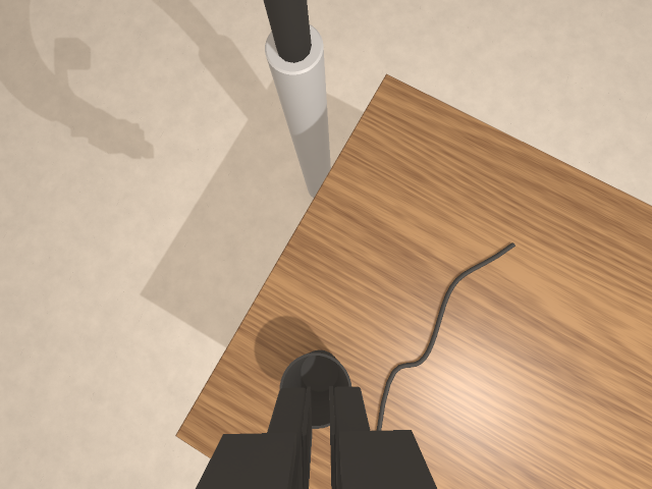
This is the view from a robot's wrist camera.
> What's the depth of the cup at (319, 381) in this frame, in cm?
47.1 cm
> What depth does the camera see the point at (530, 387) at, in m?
0.464 m
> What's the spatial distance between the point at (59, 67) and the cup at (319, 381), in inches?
64.2 in
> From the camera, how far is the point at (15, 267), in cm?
125.7 cm
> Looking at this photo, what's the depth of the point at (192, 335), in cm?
120.3 cm
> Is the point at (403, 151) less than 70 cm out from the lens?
yes
